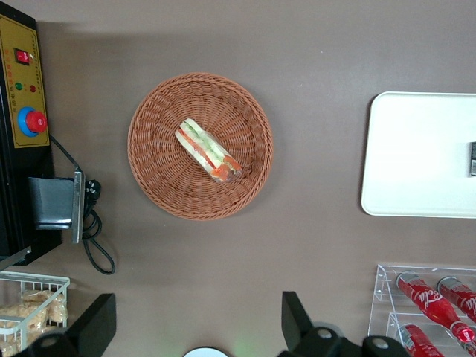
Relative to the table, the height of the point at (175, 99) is 18 millimetres.
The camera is 629 millimetres above the table.
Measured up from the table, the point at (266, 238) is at 0 millimetres.
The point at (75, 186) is 75 millimetres above the table.
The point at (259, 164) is 37 millimetres above the table.
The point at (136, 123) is 51 millimetres above the table.
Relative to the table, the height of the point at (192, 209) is 39 millimetres.
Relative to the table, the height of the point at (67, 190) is 59 millimetres.
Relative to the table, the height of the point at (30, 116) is 72 millimetres.
